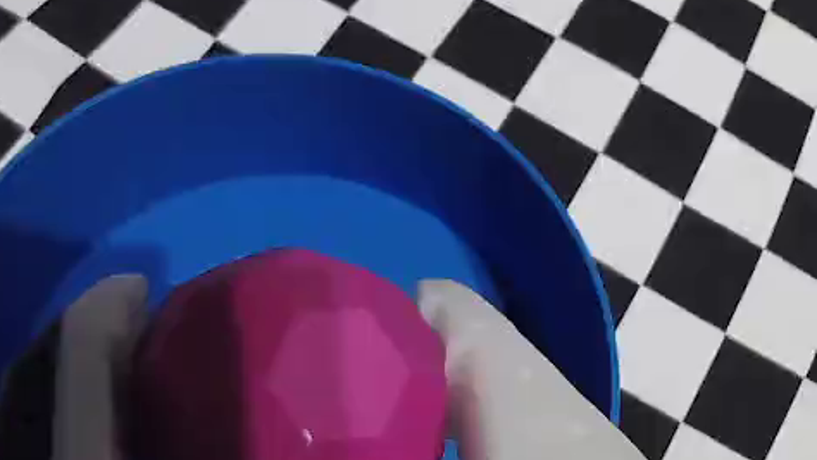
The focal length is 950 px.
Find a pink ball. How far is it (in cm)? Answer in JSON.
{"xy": [290, 378], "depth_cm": 8.7}
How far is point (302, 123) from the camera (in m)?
0.168
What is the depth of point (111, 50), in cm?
20.3
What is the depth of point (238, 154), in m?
0.177
